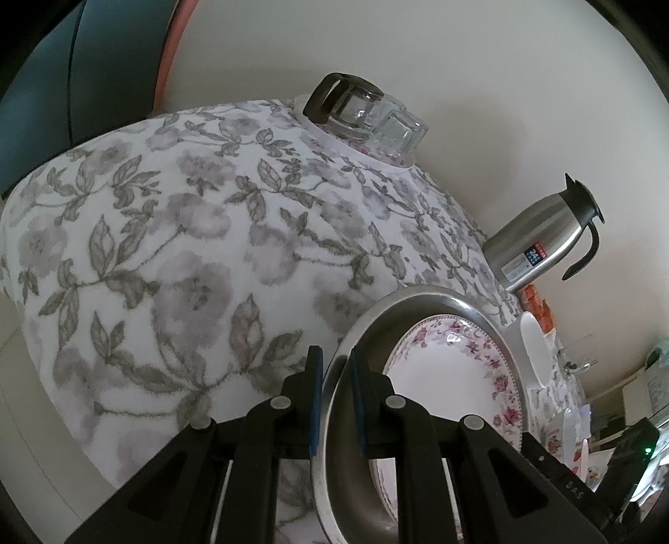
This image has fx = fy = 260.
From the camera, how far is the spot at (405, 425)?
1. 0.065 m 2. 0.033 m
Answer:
1.
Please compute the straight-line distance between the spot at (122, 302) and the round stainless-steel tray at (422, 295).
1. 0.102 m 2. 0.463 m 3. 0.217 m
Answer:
3.
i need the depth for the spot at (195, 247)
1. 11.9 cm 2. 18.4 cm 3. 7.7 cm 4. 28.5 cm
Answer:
2.
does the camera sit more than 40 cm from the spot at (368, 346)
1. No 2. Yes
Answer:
1.
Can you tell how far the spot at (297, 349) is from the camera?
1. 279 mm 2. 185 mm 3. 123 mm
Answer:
2.
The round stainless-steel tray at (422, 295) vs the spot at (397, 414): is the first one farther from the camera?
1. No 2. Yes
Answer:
2.
